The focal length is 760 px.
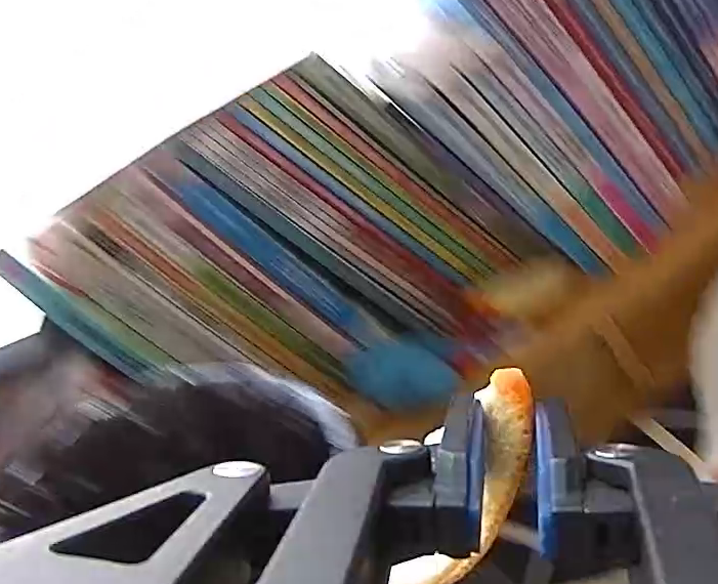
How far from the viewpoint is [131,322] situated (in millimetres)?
453

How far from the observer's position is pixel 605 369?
44.8 centimetres

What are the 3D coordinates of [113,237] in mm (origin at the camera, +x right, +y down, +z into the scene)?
(-145, -30, 433)

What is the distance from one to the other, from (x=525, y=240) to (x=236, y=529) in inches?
16.21

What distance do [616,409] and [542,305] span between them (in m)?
0.08

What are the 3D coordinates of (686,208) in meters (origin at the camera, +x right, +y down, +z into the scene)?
(0.203, -0.051, 0.443)

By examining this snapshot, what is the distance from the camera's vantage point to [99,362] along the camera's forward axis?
1.435ft

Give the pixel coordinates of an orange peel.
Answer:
[500, 469]

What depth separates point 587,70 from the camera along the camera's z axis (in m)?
0.40

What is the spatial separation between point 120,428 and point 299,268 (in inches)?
6.14

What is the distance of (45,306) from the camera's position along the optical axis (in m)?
0.42

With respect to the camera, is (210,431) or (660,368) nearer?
(210,431)

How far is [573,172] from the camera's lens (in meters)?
0.41

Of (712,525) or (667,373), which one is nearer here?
(712,525)

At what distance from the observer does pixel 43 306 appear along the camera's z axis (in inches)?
16.36

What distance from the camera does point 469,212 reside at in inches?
18.21

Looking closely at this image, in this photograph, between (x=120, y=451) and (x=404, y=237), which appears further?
(x=404, y=237)

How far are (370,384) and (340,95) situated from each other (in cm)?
17.0
